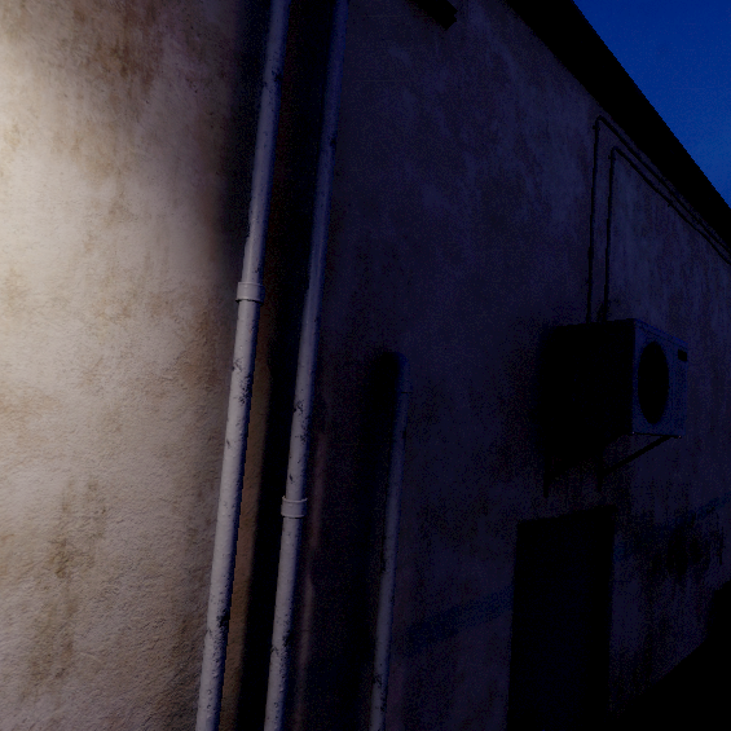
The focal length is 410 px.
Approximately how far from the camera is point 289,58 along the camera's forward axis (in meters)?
1.37

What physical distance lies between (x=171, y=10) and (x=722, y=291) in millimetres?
5477

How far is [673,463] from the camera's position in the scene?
3527 millimetres

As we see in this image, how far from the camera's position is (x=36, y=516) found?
3.01ft

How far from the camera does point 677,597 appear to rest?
3.53 meters

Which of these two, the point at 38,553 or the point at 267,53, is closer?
the point at 38,553

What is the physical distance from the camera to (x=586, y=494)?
257cm

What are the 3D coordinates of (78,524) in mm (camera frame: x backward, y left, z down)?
(-965, 696, 386)

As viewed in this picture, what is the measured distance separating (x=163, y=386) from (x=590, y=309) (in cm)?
248

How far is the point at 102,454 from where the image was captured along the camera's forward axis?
1003mm

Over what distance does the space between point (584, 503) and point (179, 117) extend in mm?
2777

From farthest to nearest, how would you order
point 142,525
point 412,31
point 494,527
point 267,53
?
point 494,527
point 412,31
point 267,53
point 142,525

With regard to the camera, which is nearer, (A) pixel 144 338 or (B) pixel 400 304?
(A) pixel 144 338

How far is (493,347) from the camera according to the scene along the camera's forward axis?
79.6 inches

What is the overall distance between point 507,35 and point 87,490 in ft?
8.80

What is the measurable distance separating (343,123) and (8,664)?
1801 millimetres

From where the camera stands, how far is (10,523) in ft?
2.91

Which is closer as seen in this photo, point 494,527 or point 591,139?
point 494,527

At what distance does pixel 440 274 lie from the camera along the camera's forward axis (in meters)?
1.80

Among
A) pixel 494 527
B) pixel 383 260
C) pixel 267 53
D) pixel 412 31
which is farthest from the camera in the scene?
pixel 494 527

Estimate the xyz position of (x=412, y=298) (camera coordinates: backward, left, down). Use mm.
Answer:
(-1689, -185, -269)

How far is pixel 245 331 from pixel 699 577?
16.0ft

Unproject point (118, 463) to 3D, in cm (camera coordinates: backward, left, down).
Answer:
(-102, 63, 25)
